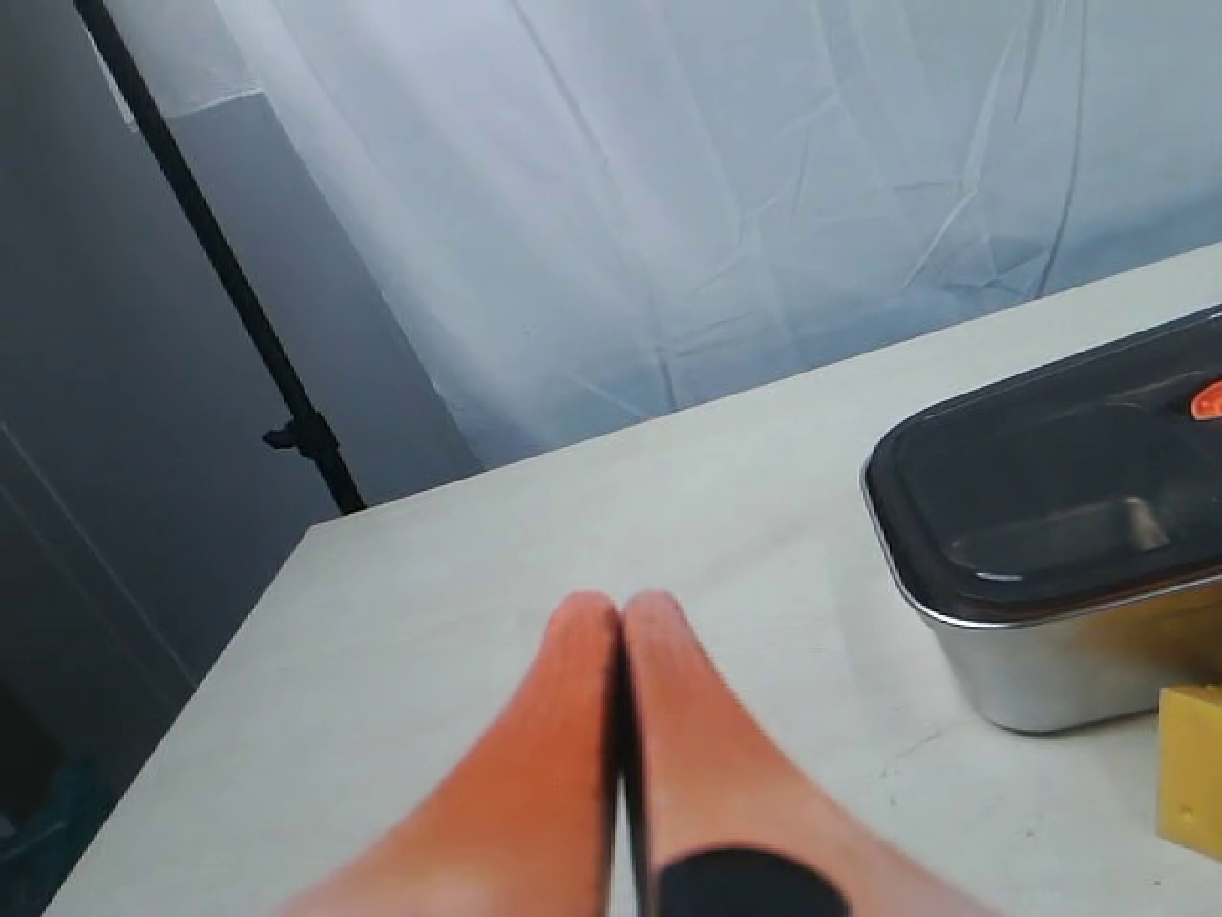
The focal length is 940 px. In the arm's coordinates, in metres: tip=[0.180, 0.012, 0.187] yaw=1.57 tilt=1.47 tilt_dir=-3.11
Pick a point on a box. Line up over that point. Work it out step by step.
Box: at (1070, 661)
Spot straight below the gripper: below the image
Offset right in the image: about 0.101 m
Offset up in the image: about 0.153 m
Image right, in the arm's axes = (cos(yaw), sin(yaw)) = (cos(1.57), sin(1.57)) = (0.001, 1.000)
Image up, in the arm's axes = (-sin(yaw), cos(yaw)) = (-1.000, 0.001)
Move = offset right * image right + offset up * image up = 0.101 * (0.001, 1.000) + 0.153 * (-1.000, 0.001) = (-0.153, 0.101) m
Target = tip + move = (0.180, 0.012) + (-0.153, 0.101) = (0.027, 0.113) m
Length of the move = sqrt((-0.153)^2 + 0.101^2) = 0.183 m
Lined up to begin with (within 0.02 m)? 0.183 >= 0.02, so no
